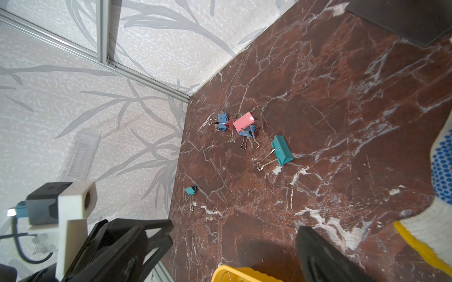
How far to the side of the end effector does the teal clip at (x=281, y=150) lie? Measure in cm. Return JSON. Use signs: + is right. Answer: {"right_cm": 11.1}
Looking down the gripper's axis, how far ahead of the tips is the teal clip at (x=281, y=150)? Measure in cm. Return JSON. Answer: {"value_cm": 19.5}
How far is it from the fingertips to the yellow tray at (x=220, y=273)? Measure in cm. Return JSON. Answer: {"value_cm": 26.0}
